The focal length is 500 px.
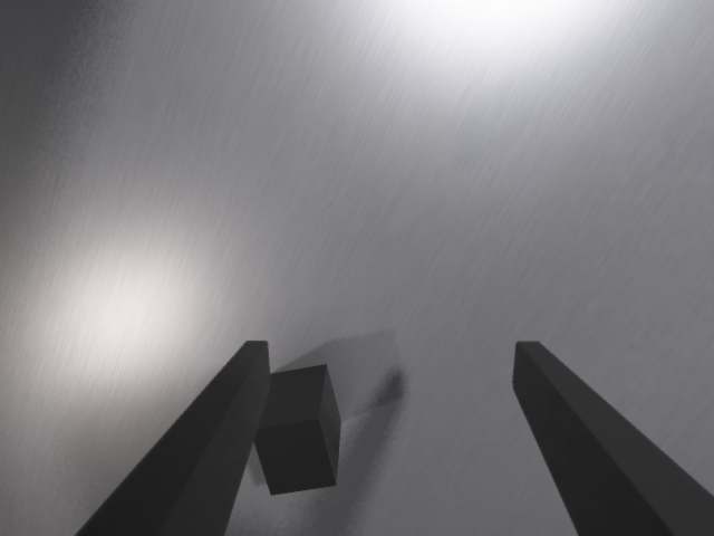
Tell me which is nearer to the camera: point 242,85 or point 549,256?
point 242,85

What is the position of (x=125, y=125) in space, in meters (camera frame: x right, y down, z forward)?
(-0.112, -0.069, 0.243)

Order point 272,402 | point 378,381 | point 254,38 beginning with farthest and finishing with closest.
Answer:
point 378,381, point 272,402, point 254,38

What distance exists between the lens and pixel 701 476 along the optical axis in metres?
0.302

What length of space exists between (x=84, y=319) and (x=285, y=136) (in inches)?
5.95

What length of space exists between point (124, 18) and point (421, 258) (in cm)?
17.9

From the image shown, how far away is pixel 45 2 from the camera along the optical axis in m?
0.226

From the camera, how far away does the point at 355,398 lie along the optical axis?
0.289 meters

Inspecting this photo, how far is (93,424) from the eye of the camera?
0.298 meters

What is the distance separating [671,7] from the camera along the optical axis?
8.77 inches

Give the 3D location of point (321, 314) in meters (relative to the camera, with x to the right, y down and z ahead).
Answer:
(-0.019, 0.025, 0.273)

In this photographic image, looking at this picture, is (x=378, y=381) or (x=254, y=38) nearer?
(x=254, y=38)

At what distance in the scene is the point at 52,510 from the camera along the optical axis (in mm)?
319

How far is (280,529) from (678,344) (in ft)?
0.858

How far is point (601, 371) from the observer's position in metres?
0.281

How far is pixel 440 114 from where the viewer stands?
0.784 feet

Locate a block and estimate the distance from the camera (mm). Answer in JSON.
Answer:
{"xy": [299, 431], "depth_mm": 236}

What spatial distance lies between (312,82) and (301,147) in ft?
0.101
